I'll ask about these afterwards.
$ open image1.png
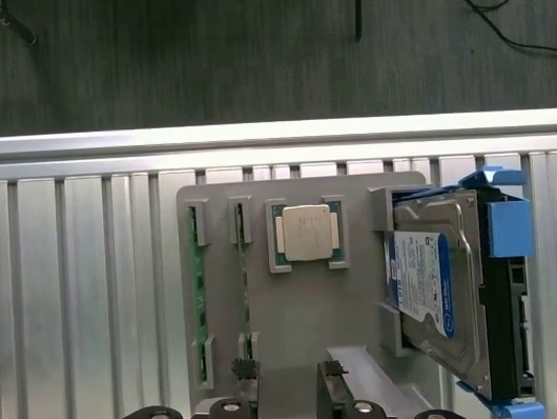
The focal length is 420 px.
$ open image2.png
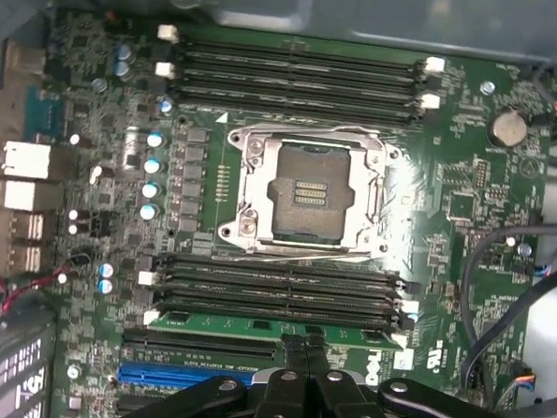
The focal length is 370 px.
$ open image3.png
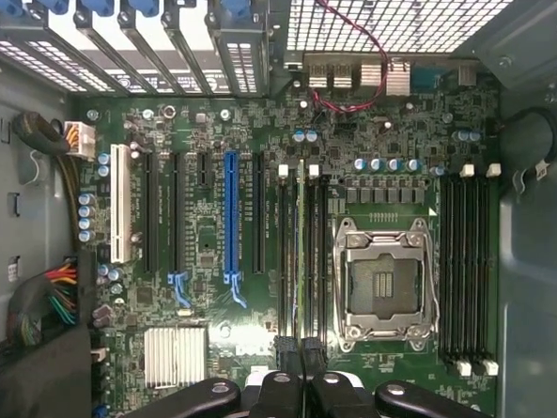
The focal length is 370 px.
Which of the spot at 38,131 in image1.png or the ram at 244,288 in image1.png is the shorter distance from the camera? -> the ram at 244,288 in image1.png
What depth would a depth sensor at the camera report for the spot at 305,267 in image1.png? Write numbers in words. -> thirty-four centimetres
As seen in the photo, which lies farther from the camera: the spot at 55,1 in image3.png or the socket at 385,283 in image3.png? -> the socket at 385,283 in image3.png
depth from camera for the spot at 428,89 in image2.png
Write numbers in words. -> twenty-one centimetres
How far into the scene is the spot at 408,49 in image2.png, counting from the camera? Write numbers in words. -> twenty-two centimetres
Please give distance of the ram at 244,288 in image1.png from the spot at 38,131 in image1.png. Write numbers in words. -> one hundred ten centimetres
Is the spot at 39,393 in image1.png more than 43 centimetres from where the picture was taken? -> no
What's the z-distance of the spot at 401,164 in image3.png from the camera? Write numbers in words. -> twenty-nine centimetres
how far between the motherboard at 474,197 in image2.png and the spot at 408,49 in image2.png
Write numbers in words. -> ten centimetres
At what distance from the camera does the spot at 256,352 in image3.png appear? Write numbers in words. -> twenty-nine centimetres
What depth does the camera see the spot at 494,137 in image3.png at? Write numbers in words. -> twenty-nine centimetres
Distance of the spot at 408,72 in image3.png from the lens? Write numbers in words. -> twenty-six centimetres
